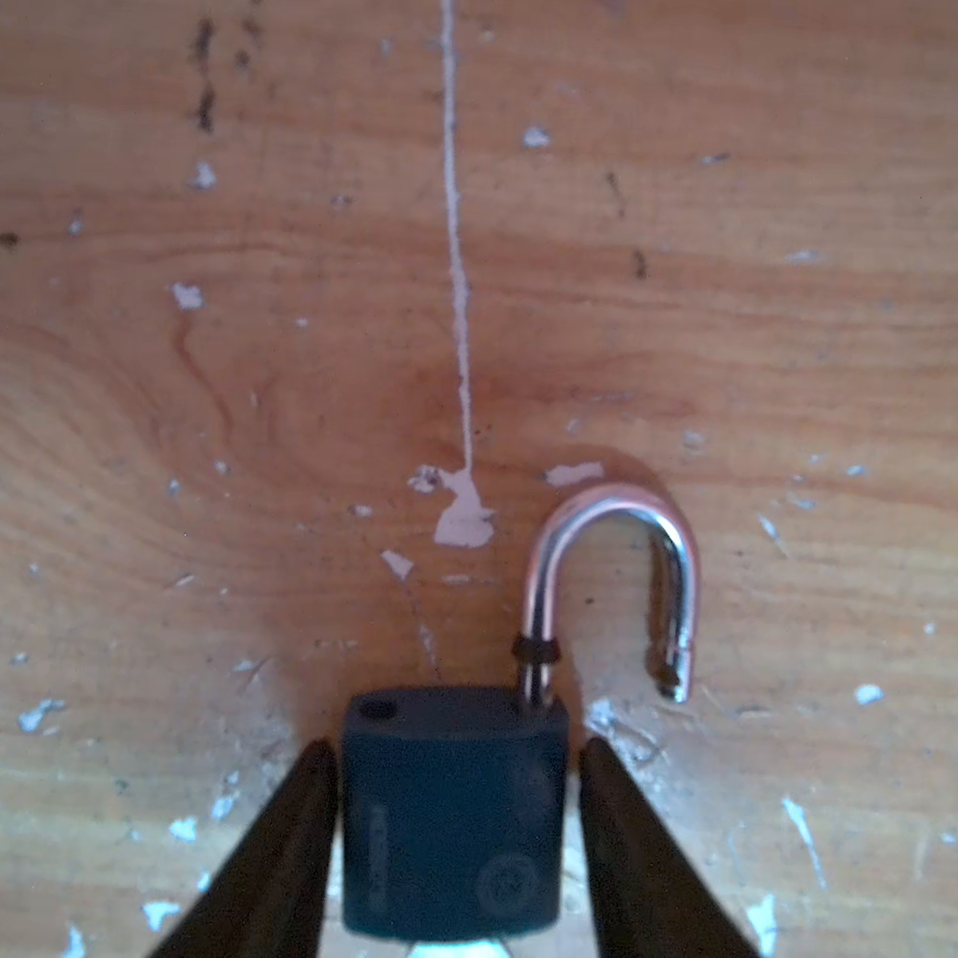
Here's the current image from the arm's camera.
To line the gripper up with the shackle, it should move 0.027 m right and 0.041 m up.
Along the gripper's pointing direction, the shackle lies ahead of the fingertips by 0.018 m.
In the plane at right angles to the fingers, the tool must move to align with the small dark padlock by 0.002 m right and 0.011 m up.
